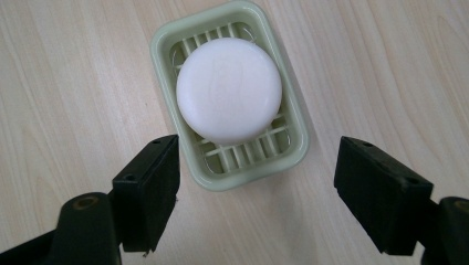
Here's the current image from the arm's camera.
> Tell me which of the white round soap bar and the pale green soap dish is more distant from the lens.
The pale green soap dish.
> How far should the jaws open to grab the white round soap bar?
Roughly 6.3 cm.
